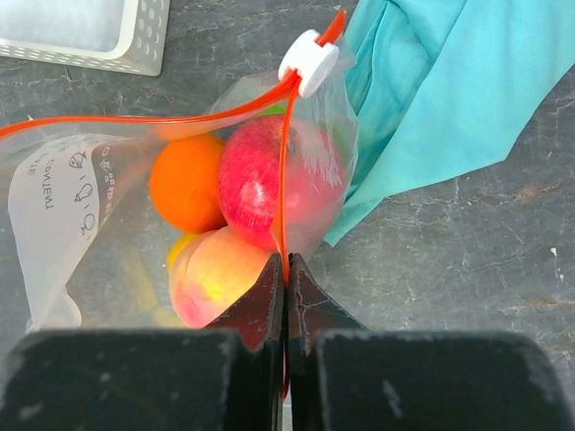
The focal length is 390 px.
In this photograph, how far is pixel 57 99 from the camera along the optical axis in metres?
0.383

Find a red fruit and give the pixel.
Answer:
(273, 179)

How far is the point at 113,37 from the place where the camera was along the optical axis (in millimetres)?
367

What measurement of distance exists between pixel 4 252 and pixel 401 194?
0.408 meters

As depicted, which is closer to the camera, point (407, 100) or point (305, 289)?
point (305, 289)

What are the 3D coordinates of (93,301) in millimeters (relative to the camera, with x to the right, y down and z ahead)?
(-200, 88, 394)

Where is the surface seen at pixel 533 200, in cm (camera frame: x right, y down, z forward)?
(21.8, -1.4, 33.6)

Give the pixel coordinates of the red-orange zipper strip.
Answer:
(284,154)

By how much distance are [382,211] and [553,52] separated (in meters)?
0.183

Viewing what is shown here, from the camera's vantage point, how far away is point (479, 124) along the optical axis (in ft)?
1.037

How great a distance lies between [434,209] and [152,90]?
11.39 inches

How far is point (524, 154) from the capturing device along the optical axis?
0.334 m

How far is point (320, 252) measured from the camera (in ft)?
1.186

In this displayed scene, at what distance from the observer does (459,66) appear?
0.986ft

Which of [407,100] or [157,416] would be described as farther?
[407,100]

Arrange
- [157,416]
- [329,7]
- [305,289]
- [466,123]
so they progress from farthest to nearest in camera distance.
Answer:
[329,7] > [466,123] > [305,289] > [157,416]

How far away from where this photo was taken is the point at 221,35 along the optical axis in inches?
14.09

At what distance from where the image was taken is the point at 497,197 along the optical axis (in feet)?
1.113

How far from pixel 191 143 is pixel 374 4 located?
0.619ft

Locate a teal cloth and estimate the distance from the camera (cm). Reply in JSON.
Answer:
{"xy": [449, 87], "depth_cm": 30.6}
